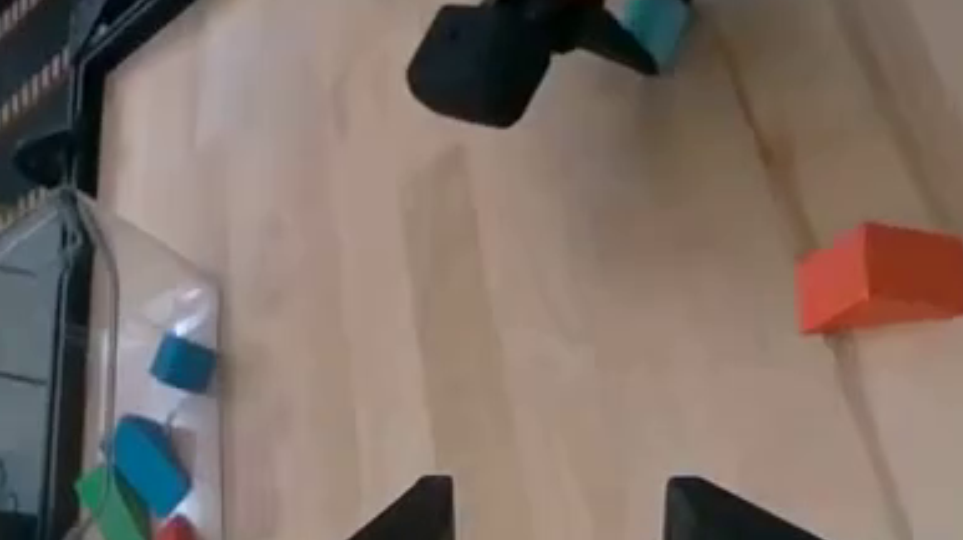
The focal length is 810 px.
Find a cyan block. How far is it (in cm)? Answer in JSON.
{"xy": [140, 444], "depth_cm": 50.1}
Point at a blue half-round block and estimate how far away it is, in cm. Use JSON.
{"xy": [655, 18], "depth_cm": 37.6}
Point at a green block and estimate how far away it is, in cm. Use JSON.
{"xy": [113, 503], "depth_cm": 50.2}
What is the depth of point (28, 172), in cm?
69.5
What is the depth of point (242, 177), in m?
0.56
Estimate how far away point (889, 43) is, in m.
0.33
